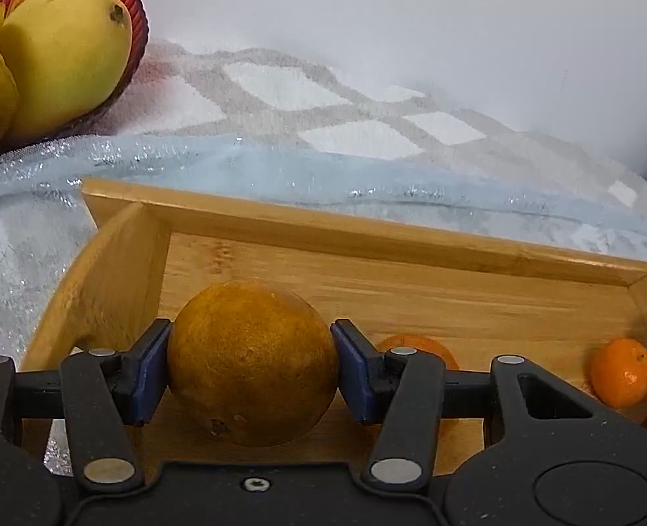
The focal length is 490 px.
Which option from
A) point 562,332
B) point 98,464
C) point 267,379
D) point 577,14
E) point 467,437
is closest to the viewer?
point 98,464

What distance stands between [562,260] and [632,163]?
0.490 meters

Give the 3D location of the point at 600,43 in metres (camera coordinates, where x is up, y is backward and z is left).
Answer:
(0.250, -0.483, -0.348)

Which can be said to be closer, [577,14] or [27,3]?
[27,3]

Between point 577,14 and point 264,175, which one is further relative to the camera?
point 577,14

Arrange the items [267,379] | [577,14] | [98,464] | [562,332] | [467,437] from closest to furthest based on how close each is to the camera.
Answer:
[98,464]
[267,379]
[467,437]
[562,332]
[577,14]

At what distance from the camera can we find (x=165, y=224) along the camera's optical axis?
211 mm

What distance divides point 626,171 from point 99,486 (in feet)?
2.253

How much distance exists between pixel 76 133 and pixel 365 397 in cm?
22.3

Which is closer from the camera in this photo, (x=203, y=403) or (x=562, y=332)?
(x=203, y=403)

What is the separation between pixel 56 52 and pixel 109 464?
0.223m

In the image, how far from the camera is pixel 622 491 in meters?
0.055

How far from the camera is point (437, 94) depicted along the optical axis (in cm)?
52.4

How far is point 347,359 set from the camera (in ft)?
0.414

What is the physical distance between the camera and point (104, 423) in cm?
7.2

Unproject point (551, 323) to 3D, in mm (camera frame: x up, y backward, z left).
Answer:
(-35, -249, -126)

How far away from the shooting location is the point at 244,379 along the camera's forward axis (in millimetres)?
119

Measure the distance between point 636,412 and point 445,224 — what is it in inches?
6.60

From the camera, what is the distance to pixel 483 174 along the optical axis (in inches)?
14.71

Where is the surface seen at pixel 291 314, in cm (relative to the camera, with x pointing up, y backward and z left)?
(-1.4, -13.0, 0.8)

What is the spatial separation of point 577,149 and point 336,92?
0.329m

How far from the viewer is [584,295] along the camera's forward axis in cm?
27.5

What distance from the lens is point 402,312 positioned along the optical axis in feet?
0.739
